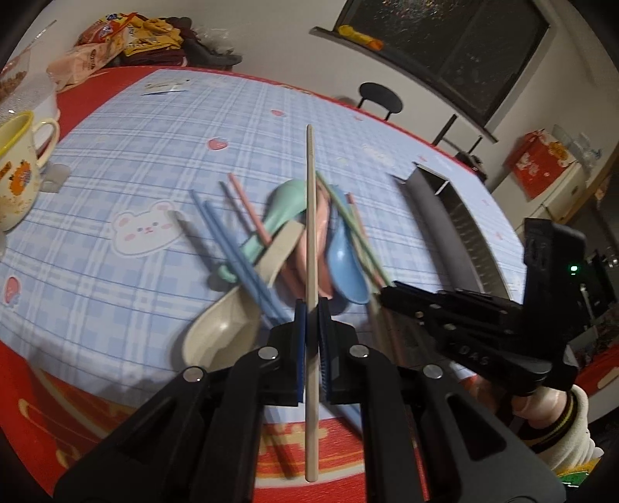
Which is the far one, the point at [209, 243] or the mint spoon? The mint spoon
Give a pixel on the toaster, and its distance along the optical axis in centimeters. This image doesn't seem to have a toaster in it.
